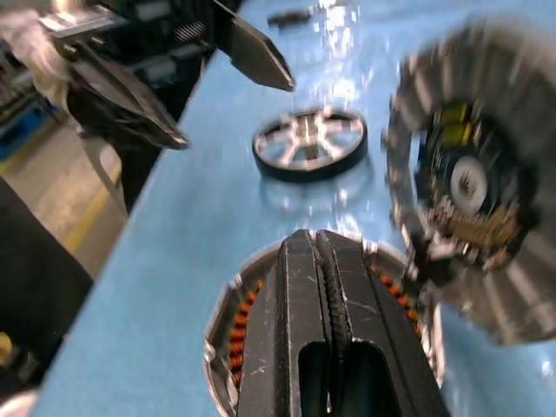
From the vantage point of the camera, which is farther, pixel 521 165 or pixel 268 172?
pixel 268 172

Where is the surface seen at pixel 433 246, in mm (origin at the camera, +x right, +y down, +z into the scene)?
(59, 13, 128)

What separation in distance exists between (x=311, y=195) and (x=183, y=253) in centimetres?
9.8

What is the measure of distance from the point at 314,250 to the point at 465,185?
6.1cm

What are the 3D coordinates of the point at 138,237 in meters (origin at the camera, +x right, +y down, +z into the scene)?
(-0.102, 0.019, 0.256)

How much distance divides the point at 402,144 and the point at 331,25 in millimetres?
457

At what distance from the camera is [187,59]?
0.209m

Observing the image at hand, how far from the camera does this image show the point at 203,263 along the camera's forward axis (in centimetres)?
22.2

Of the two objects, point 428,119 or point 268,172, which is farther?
point 268,172

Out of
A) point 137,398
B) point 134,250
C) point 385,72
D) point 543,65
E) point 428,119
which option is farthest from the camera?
point 385,72

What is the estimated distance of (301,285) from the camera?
70 mm

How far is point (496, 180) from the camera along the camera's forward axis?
3.79 inches

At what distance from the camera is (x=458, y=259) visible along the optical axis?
11.7 cm

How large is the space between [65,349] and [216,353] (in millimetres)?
114

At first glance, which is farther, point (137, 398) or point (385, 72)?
point (385, 72)

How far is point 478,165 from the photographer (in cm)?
10.3

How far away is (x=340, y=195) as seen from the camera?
0.241 metres

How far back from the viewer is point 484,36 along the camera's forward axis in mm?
88

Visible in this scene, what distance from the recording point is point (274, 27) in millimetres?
568

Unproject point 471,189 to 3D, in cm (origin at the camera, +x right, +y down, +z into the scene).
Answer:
(6.2, -0.7, 10.8)

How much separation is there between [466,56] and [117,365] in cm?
20.6

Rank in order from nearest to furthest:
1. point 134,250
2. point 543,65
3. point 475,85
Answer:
point 543,65 → point 475,85 → point 134,250

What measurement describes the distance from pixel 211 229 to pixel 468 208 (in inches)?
6.77
